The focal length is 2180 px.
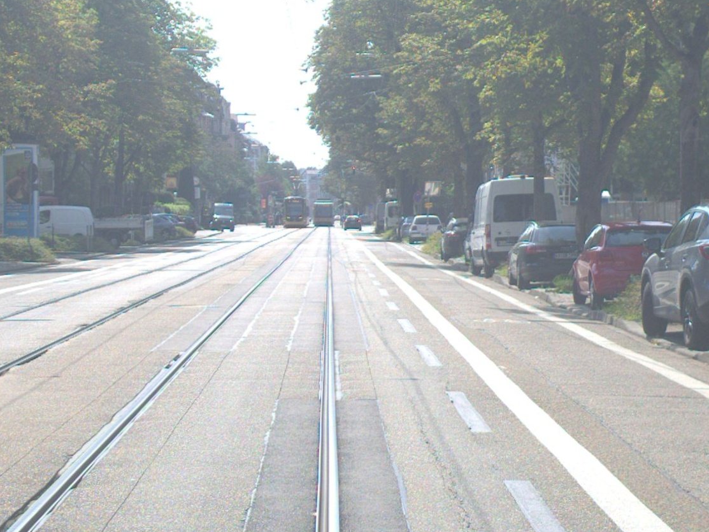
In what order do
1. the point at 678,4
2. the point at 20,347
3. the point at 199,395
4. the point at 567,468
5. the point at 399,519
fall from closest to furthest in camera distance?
the point at 399,519
the point at 567,468
the point at 199,395
the point at 20,347
the point at 678,4

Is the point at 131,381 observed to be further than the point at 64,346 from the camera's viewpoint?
No

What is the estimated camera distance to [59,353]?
22.6m

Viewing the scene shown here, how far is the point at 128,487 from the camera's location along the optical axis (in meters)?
11.9

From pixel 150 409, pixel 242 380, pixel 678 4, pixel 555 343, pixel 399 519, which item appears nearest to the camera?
pixel 399 519

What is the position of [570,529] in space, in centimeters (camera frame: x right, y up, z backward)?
(104, -126, -1048)

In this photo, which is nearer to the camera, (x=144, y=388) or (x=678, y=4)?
(x=144, y=388)

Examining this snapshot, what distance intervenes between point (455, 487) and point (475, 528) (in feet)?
4.97

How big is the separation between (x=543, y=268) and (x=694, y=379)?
24.9m

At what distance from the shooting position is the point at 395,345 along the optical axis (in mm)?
23792

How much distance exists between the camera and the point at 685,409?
55.7 feet

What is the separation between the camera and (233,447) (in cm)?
1386

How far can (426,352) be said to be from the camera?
74.5 feet

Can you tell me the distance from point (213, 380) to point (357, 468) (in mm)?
6333

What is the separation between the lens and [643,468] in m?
13.0

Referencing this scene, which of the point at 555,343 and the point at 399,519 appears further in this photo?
the point at 555,343

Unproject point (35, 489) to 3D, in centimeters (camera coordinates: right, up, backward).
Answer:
(-171, -119, -1177)

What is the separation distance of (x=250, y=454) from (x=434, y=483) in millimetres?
1722

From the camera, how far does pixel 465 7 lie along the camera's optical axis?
2370 inches

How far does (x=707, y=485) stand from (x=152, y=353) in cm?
1055

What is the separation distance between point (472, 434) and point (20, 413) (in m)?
3.43

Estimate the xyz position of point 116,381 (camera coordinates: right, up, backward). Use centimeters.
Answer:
(-201, -97, -1855)

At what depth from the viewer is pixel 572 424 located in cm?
1556
